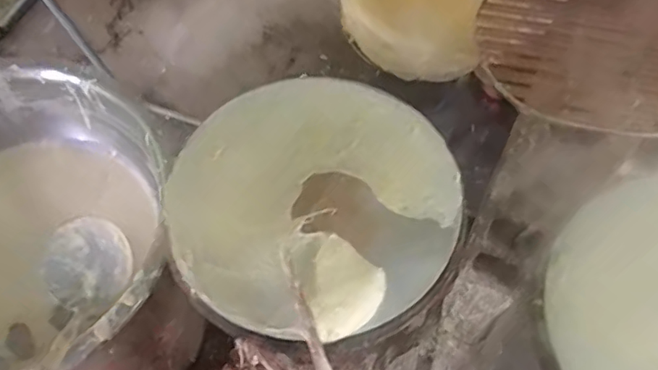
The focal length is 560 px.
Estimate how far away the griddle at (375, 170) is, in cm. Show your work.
Endpoints: (163, 209), (464, 209)
Physical span ≈ 40.3 cm
Apparent span = 464 − 163 = 301 px
Depth = focal length × physical span ÷ apparent span = 560 × 40.3 ÷ 301 = 75.0 cm
